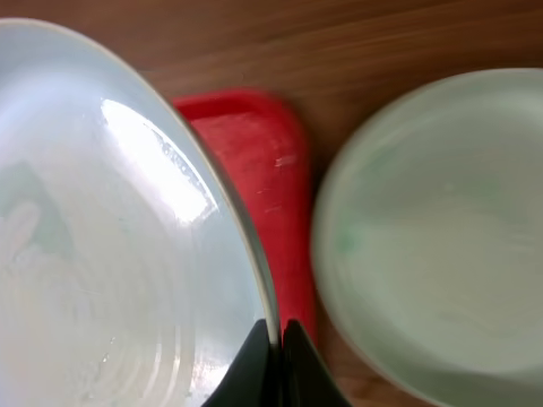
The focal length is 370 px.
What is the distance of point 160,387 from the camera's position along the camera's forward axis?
12.4cm

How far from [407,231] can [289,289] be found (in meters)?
0.089

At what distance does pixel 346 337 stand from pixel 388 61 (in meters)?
0.180

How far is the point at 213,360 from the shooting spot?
0.371 feet

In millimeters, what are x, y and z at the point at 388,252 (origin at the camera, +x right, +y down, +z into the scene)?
(74, 31, 230)

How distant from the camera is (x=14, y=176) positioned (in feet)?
0.440

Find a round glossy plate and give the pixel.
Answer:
(68,226)

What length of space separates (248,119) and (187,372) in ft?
0.598

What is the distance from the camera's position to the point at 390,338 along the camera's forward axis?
0.232 meters

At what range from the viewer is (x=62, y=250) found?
0.440 ft

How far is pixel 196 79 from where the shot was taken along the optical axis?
0.918ft

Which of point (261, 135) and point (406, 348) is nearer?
point (406, 348)

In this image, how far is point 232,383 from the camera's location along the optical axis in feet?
0.202

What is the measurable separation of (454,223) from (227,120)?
0.544 ft

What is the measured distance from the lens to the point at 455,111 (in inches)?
8.34

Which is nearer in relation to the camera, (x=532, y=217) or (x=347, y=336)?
(x=532, y=217)

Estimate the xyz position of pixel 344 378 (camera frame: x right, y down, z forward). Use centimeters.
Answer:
(4.9, 11.7, 24.5)

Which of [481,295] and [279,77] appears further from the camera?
[279,77]
